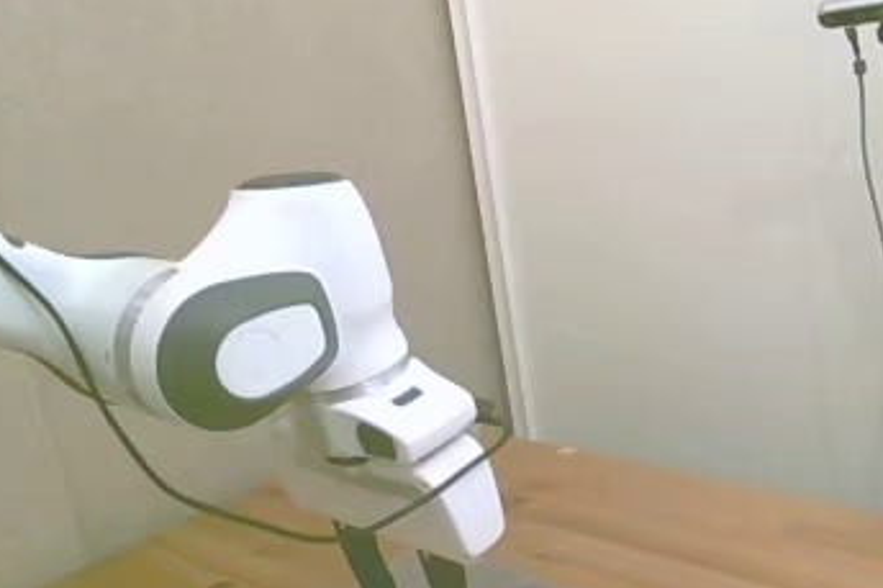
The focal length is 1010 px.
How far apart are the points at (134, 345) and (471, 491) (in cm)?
21.7
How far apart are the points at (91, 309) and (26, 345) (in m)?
0.04
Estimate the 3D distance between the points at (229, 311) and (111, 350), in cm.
8.3
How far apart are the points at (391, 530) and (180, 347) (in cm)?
21.3
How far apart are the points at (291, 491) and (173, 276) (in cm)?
23.9
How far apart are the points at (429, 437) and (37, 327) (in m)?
0.24
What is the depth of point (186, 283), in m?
0.56
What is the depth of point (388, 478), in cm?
66.5
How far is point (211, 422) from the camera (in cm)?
55.9
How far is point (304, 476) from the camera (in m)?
0.73
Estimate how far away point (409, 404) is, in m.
0.64
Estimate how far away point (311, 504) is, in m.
0.74
